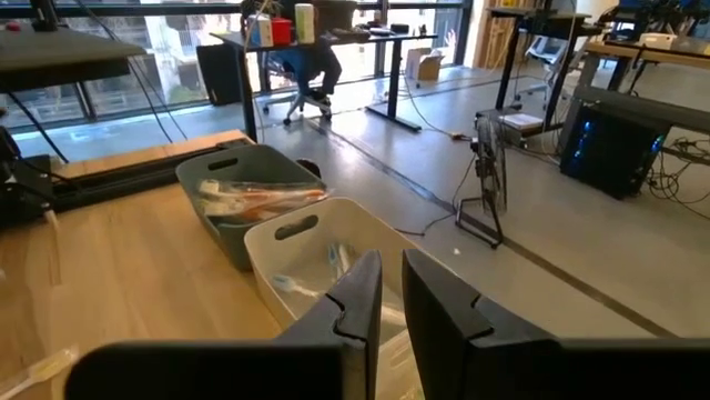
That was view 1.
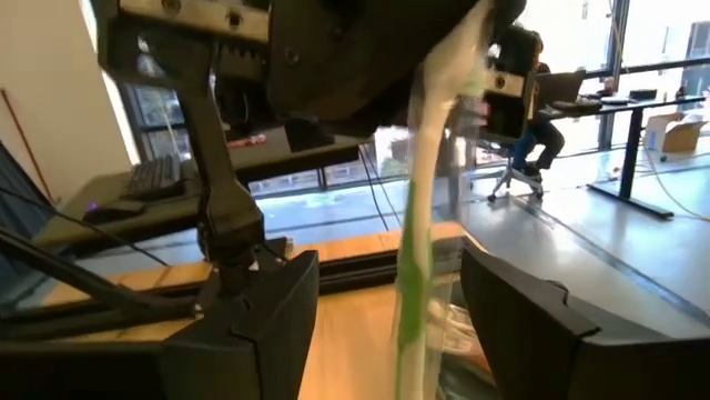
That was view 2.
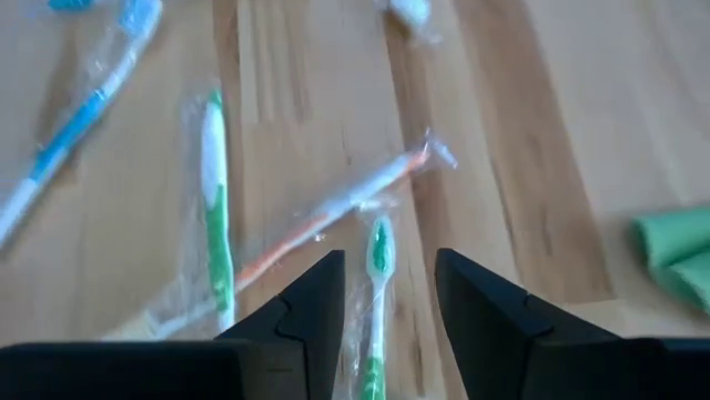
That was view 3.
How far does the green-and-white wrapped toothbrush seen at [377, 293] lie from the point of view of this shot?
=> 0.17 metres.
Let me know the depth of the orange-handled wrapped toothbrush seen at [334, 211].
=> 0.18 metres.
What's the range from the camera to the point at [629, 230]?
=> 0.18 metres.
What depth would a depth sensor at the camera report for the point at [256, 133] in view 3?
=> 0.20 metres.
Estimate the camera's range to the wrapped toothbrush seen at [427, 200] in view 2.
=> 0.09 metres.
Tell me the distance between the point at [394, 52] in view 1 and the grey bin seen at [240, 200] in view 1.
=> 2.86 metres.
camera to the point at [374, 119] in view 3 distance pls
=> 0.20 metres.
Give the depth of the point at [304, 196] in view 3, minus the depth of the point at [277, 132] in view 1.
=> -2.90 metres.
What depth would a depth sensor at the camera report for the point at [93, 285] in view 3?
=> 0.18 metres.
